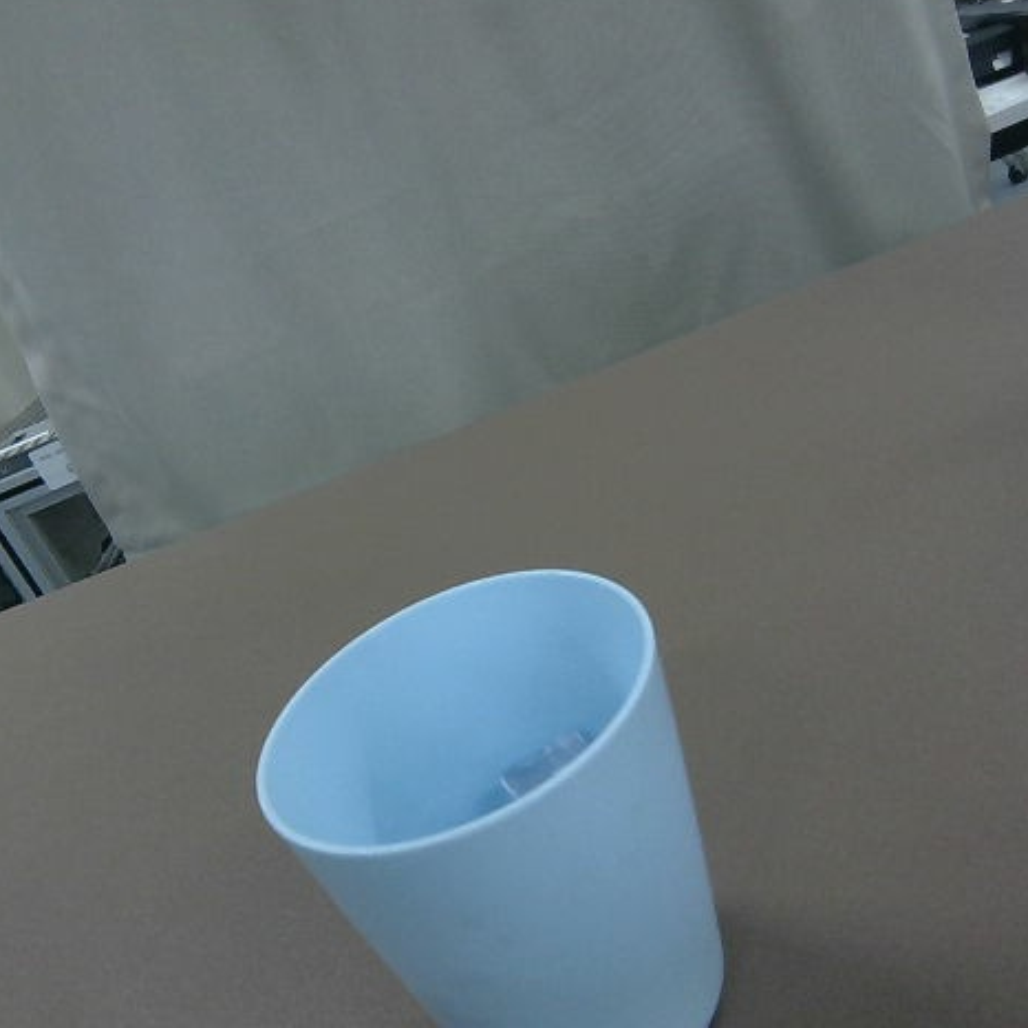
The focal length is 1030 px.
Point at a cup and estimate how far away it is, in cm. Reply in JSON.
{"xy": [475, 775], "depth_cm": 22.6}
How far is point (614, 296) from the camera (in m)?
1.100
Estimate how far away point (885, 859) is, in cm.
21.6
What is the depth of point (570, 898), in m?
0.165
